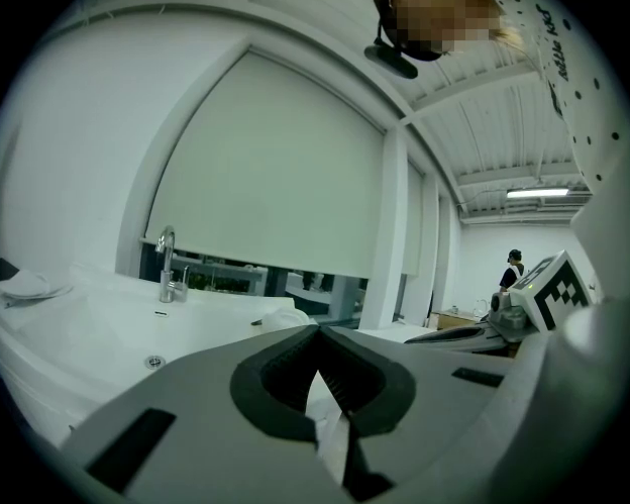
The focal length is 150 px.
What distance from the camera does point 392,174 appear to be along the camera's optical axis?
1256 millimetres

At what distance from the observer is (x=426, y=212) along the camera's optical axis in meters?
1.831

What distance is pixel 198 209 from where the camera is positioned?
2.015 ft

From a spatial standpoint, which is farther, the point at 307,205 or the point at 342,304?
the point at 342,304

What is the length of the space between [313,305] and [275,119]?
5.750 ft

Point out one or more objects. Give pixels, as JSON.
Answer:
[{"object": "person", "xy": [512, 268]}]

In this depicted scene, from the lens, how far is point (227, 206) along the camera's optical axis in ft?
2.253

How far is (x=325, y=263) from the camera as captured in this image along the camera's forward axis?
1015 mm

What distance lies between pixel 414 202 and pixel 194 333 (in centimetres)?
233.1

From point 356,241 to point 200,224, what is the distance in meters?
1.027

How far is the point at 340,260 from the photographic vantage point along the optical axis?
108.0 centimetres

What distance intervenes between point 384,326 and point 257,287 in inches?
45.71

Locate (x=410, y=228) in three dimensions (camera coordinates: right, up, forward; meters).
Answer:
(1.158, 0.282, 1.658)

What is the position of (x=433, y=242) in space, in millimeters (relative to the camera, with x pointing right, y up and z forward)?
(1581, 120, 1723)

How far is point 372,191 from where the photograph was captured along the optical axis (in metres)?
1.235

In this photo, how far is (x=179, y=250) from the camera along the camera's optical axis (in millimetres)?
582

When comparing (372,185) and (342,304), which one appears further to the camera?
(342,304)

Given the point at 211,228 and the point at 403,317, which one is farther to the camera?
the point at 403,317
